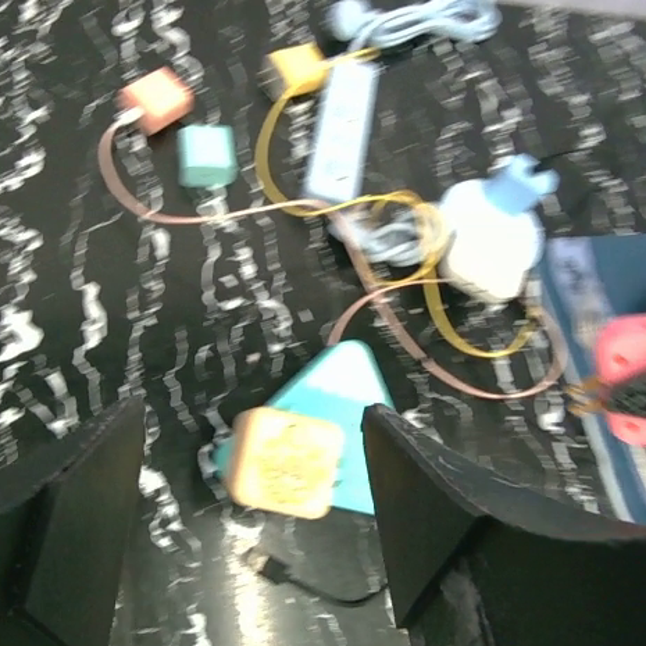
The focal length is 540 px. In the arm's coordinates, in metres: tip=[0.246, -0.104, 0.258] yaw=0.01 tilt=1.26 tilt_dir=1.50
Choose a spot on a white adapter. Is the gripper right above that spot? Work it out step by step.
White adapter: at (495, 232)
Going straight down, the gripper lands at: (177, 499)
Error right in the image ≈ 0.259 m
Error up in the image ≈ 0.230 m
Image right, in the arm's axes = (cos(yaw), sin(yaw)) = (cos(0.01), sin(0.01)) = (1.000, 0.010)
Image up, in the arm's axes = (-sin(yaw), cos(yaw)) = (-0.010, 1.000)
Move = error right * image right + error up * image up = 0.259 * (1.000, 0.010) + 0.230 * (-0.010, 1.000) = (0.257, 0.233) m
Goal = tip + move = (0.246, -0.104) + (0.257, 0.233) = (0.503, 0.129) m
Length of the move = sqrt(0.257^2 + 0.233^2) = 0.347 m
Lined up (within 0.02 m)? 0.347 >= 0.02, so no
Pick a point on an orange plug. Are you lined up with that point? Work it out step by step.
Orange plug: at (166, 100)
Going straight down, the gripper lands at: (177, 499)
Error right in the image ≈ -0.036 m
Error up in the image ≈ 0.324 m
Image right, in the arm's axes = (cos(yaw), sin(yaw)) = (cos(0.01), sin(0.01)) = (1.000, 0.010)
Image up, in the arm's axes = (-sin(yaw), cos(yaw)) = (-0.010, 1.000)
Move = error right * image right + error up * image up = -0.036 * (1.000, 0.010) + 0.324 * (-0.010, 1.000) = (-0.039, 0.324) m
Goal = tip + move = (0.246, -0.104) + (-0.039, 0.324) = (0.207, 0.220) m
Length of the move = sqrt((-0.039)^2 + 0.324^2) = 0.326 m
Lined up (within 0.02 m)? 0.326 >= 0.02, so no
